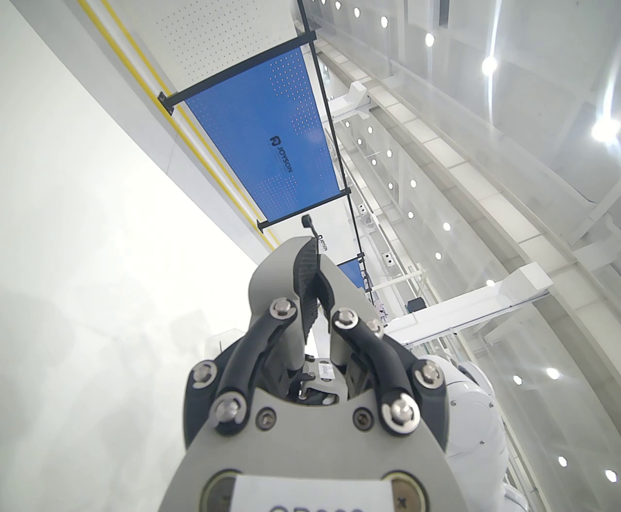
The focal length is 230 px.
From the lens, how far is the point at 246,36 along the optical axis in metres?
1.283

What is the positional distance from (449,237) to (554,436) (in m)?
4.041

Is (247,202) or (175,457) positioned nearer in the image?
(175,457)

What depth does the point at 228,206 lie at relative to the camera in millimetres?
2139

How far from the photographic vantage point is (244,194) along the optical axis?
2496 millimetres

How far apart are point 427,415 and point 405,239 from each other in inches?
252.87

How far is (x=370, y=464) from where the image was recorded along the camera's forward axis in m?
0.049

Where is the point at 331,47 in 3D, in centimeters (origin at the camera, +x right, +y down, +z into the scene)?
(39.8, -573.5, 610.4)

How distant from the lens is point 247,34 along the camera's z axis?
4.191ft

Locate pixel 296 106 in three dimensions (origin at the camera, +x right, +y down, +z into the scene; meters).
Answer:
(-0.155, -1.153, 1.762)

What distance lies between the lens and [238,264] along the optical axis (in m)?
0.502

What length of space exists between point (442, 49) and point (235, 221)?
4325 mm

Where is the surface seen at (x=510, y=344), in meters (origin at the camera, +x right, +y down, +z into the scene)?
(3.879, 1.770, 4.442)

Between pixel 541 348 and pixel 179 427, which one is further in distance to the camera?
pixel 541 348

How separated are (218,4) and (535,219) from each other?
470.0 cm

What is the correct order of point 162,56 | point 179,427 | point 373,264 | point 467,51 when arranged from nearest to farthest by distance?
point 179,427, point 162,56, point 467,51, point 373,264

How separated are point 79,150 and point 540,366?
591.9 cm

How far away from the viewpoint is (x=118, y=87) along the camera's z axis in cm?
107.9

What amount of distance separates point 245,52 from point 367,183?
215.50 inches

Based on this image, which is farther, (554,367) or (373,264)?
(373,264)

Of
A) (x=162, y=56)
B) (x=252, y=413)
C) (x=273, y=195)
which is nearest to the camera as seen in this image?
(x=252, y=413)

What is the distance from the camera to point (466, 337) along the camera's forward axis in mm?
5259

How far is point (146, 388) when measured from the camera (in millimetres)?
209
